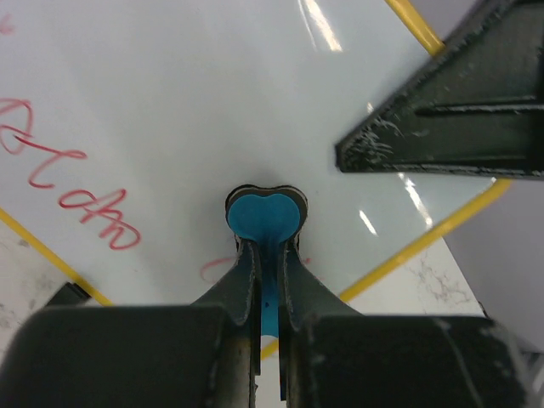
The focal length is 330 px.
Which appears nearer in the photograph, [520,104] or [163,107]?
[520,104]

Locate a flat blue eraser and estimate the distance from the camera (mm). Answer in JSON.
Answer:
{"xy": [265, 217], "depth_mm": 135}

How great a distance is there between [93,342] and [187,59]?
5.57 inches

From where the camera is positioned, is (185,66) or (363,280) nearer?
(185,66)

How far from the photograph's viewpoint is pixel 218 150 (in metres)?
0.162

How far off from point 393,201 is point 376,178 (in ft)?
0.054

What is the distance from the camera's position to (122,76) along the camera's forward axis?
155 millimetres

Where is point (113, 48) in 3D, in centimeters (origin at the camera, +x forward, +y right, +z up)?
(15.0, -7.4, 7.1)

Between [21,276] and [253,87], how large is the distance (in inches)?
6.83

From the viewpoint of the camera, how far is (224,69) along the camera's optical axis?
14.8 cm

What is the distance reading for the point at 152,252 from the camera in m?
0.188

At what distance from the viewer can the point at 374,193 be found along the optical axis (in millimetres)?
160

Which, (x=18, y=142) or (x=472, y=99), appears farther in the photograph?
(x=18, y=142)

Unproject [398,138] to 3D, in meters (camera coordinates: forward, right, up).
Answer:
(0.134, 0.049, 0.027)

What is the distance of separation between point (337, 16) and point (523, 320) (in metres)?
0.439

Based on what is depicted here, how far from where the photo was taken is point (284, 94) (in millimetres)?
146

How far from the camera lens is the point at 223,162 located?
164 mm

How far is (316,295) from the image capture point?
3.52 inches
